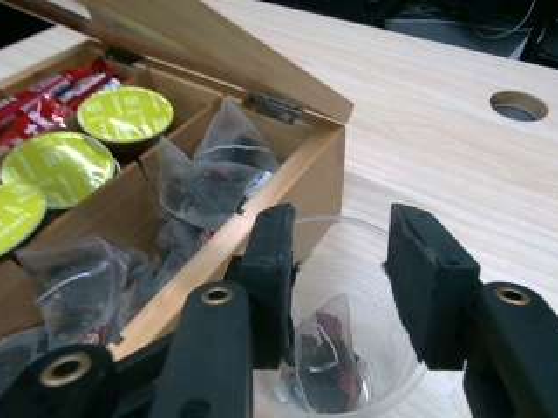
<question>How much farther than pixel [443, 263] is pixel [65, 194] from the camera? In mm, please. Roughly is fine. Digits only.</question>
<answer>135</answer>
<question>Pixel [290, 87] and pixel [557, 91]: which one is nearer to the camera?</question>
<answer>pixel [290, 87]</answer>
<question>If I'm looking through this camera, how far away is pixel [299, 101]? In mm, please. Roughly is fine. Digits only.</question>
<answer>186</answer>
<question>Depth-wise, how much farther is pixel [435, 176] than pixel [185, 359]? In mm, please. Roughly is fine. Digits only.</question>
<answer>226</answer>
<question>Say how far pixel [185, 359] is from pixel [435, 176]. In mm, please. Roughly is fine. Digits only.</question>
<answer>266</answer>
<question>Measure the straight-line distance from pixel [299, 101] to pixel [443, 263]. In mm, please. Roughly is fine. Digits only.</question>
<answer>134</answer>
